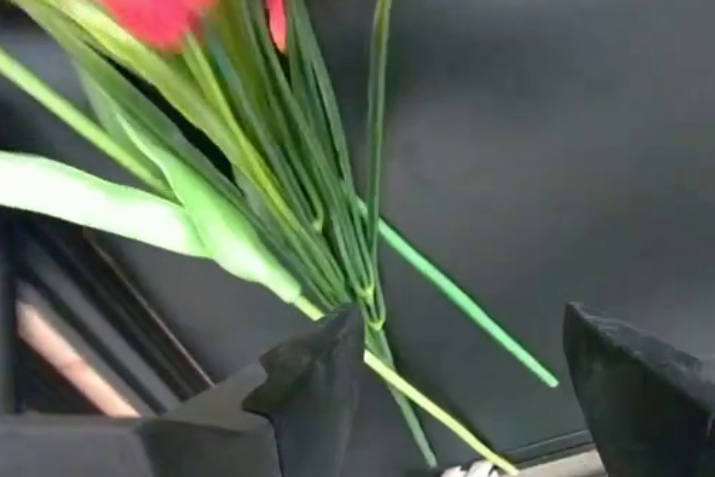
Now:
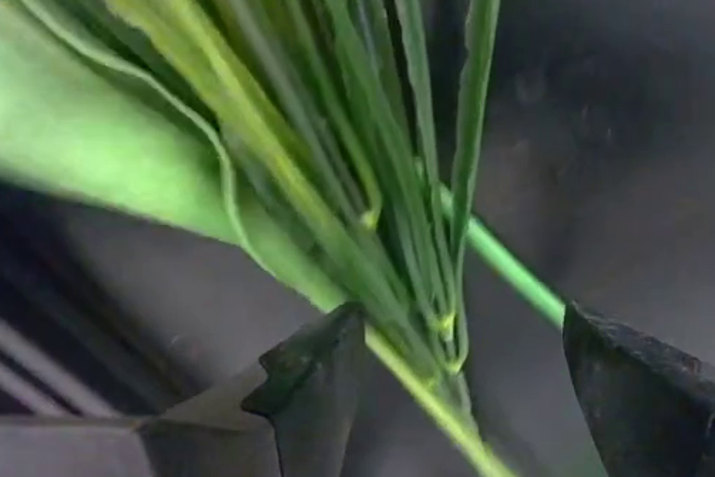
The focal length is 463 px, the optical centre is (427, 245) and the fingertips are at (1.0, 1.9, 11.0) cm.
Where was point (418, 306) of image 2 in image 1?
[349, 280]
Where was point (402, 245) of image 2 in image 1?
[337, 239]
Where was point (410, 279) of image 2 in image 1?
[343, 262]
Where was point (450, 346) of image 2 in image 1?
[373, 309]
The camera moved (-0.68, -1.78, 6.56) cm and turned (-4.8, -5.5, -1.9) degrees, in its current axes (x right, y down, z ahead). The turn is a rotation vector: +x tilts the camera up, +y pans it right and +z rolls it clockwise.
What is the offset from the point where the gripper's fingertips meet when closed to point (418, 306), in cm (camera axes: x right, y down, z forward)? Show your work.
Match in image 1: (349, 280)
Lens distortion: small
Corrected for the turn = (349, 280) rotated by (4.8, 5.5, 1.9) degrees = (394, 239)
Parallax in y = 239 − 306 = -67 px
Pixels from centre = 239 − 245 = -6 px
Depth = (focal length × move down − pixels from centre × move ahead) / parallax = (463 × (-1.78) − (-6) × 6.56) / (-67) = (-824.14 − (-39.36)) / (-67) = -784.78 / (-67) = 11.7 cm
Right of the camera = (x − centre x) × depth / focal length = (418 − 427) × 11.7 / 463 = -0.2 cm
Down from the camera = (y − centre y) × depth / focal length = (306 − 245) × 11.7 / 463 = 1.5 cm
From the fingertips = (right, down, depth) − fingertips = (-0.2, 1.5, 11.7) − (1.0, 1.9, 11.0) = (-1.2, -0.4, 0.7) cm
Would the fingertips close on that exact spot? maybe
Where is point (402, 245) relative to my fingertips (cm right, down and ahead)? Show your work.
Match in image 1: (337, 239)
Lens distortion: small
Corrected for the turn = (337, 239) rotated by (4.8, 5.5, 1.9) degrees = (383, 198)
Parallax in y = 198 − 245 = -47 px
Pixels from centre = 198 − 245 = -47 px
Depth = (focal length × move down − pixels from centre × move ahead) / parallax = (463 × (-1.78) − (-47) × 6.56) / (-47) = (-824.14 − (-308.32)) / (-47) = -515.82 / (-47) = 11.0 cm
Right of the camera = (x − centre x) × depth / focal length = (402 − 427) × 11.0 / 463 = -0.6 cm
Down from the camera = (y − centre y) × depth / focal length = (245 − 245) × 11.0 / 463 = 0.0 cm
From the fingertips = (right, down, depth) − fingertips = (-0.6, 0.0, 11.0) − (1.0, 1.9, 11.0) = (-1.6, -1.9, 0.0) cm
Would the fingertips close on that exact spot? maybe
